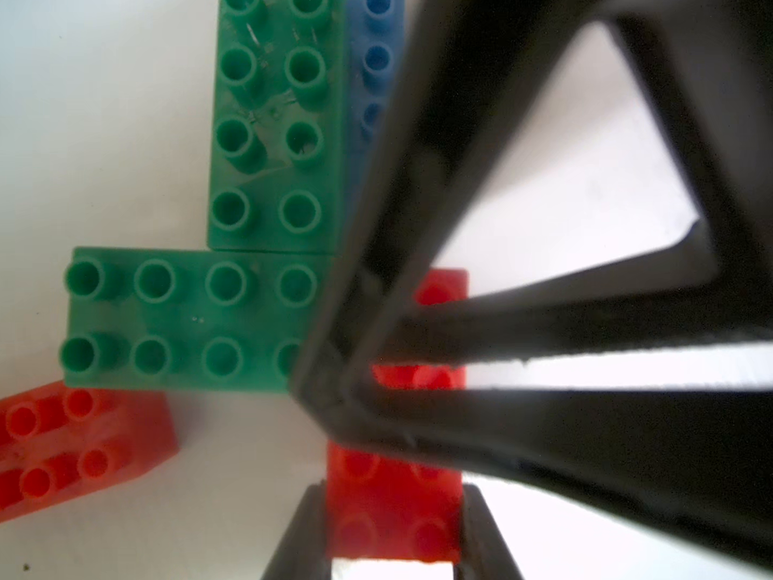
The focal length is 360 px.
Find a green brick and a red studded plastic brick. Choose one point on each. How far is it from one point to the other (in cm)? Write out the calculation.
Green brick: pixel (281, 70), depth ≈ 9.0 cm
Red studded plastic brick: pixel (392, 501), depth ≈ 8.0 cm
Offset across the image ≈ 10.0 cm
Depth offset = 9.0 − 8.0 = 1.0 cm
Straight-line distance = √(offset across the image² + depth offset²) = √(10.0² + 1.0²) = 10.0 cm
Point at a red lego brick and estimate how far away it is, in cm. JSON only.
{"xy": [55, 443], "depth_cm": 10.4}
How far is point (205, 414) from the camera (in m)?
0.122
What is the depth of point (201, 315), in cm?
8.5
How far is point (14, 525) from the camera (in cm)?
11.9
